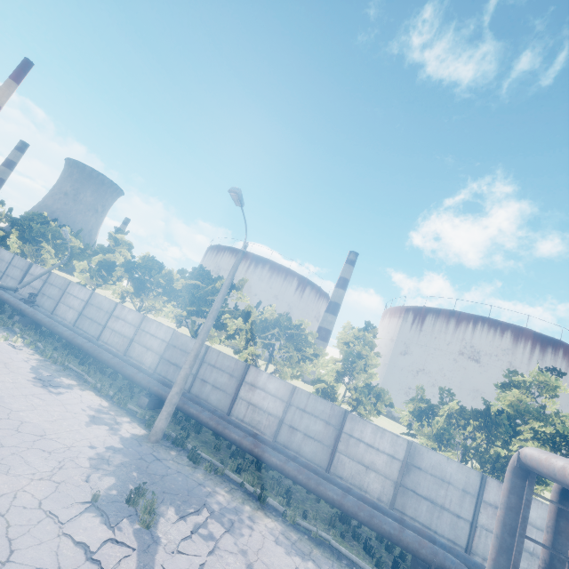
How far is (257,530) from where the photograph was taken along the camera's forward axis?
337 inches

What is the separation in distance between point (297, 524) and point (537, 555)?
9048 mm

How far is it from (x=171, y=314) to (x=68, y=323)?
7.92m

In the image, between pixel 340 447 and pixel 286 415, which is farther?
pixel 286 415

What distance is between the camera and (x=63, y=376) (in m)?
13.8

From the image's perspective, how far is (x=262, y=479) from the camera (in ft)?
39.0

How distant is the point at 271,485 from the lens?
448 inches

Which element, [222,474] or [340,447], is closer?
[222,474]

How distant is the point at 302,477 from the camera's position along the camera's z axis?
427 inches

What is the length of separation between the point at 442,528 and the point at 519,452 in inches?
258

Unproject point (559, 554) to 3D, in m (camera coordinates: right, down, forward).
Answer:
(6.57, 6.45, 6.80)

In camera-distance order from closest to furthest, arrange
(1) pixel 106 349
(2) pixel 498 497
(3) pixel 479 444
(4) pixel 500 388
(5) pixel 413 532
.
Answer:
(5) pixel 413 532
(2) pixel 498 497
(3) pixel 479 444
(1) pixel 106 349
(4) pixel 500 388

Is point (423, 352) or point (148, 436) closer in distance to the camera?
point (148, 436)

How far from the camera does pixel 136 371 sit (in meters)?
14.9

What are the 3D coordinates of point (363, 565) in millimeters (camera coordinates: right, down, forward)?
(2446, 8747, 8844)

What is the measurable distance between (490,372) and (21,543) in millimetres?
78482

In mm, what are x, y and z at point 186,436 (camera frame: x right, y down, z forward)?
(-4389, 6773, 12711)

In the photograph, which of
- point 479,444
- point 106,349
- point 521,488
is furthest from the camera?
point 106,349

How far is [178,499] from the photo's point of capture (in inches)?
331

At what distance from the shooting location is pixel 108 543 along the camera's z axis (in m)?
6.05

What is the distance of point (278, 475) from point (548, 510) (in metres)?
9.44

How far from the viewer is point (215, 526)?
7.91 metres

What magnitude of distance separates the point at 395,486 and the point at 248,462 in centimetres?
641
